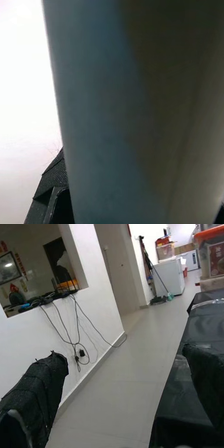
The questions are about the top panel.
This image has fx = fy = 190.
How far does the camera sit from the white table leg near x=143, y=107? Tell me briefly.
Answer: It's about 0.073 meters away.
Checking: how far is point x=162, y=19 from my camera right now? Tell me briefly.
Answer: It's about 0.070 meters away.
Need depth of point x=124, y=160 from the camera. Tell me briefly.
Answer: Maybe 0.073 meters.
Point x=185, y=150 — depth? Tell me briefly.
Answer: The depth is 0.068 meters.
